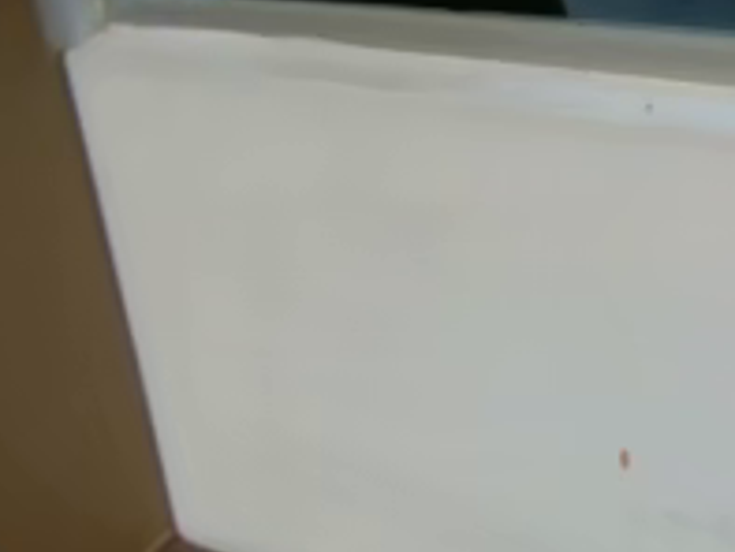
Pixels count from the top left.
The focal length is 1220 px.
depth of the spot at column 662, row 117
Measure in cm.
Around 53.0 cm
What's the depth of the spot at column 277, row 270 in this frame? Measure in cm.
Around 70.9 cm
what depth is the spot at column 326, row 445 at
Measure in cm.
Around 74.8 cm
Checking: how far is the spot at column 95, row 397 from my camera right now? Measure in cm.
Around 79.6 cm
